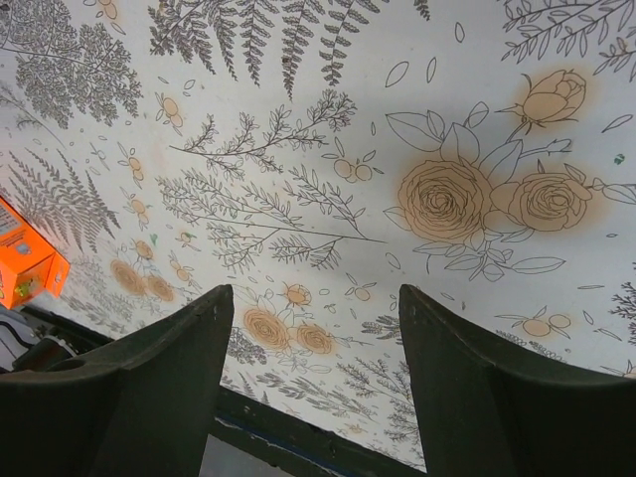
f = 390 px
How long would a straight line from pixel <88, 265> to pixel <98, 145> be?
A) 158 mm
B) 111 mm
A
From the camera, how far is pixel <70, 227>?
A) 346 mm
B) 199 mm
A
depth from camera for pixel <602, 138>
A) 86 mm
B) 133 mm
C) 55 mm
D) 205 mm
B
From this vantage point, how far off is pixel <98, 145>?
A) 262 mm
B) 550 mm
A
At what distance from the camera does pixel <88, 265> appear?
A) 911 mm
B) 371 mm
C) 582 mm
B
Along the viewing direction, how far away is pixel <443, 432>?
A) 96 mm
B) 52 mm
A
